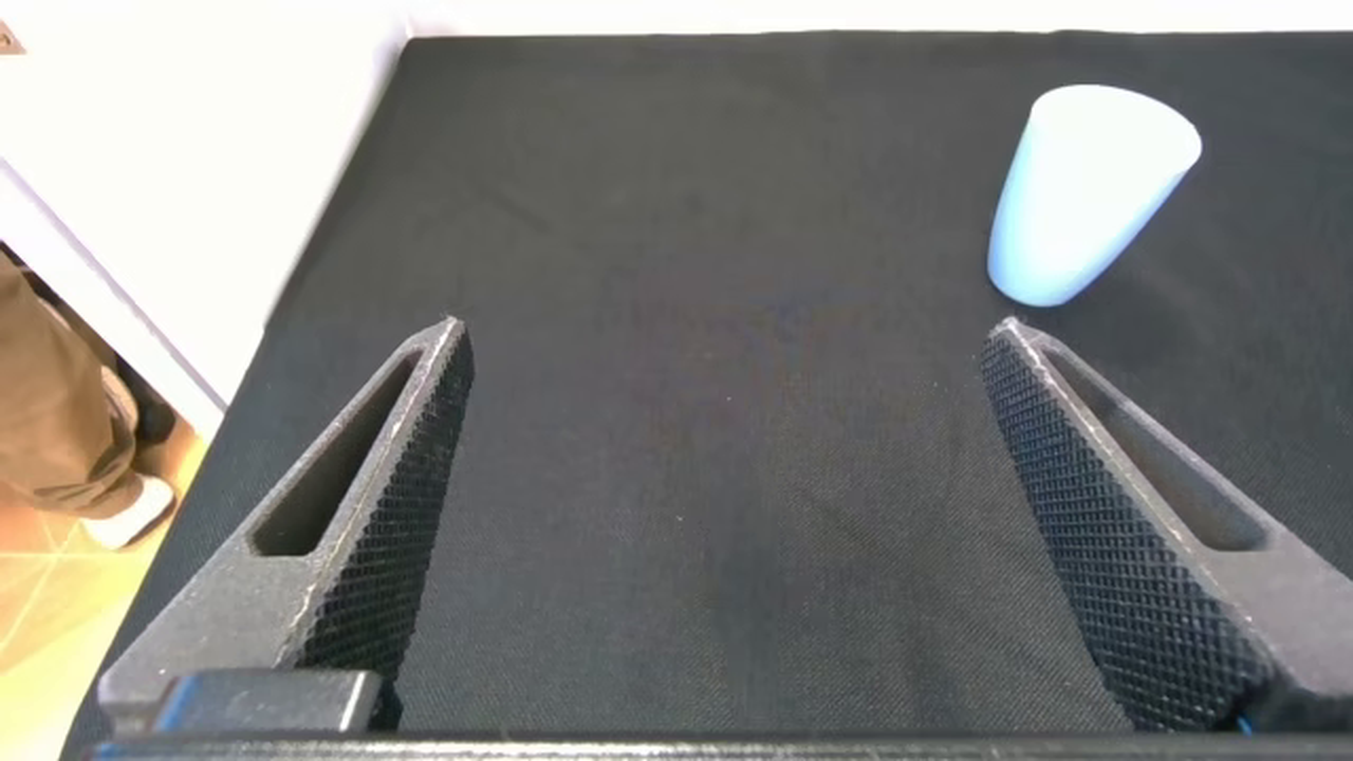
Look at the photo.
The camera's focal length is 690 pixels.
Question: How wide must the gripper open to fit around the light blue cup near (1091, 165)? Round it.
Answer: 8 centimeters

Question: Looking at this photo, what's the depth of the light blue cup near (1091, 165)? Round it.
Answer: 32 centimeters

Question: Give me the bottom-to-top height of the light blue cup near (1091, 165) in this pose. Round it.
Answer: 10 centimeters

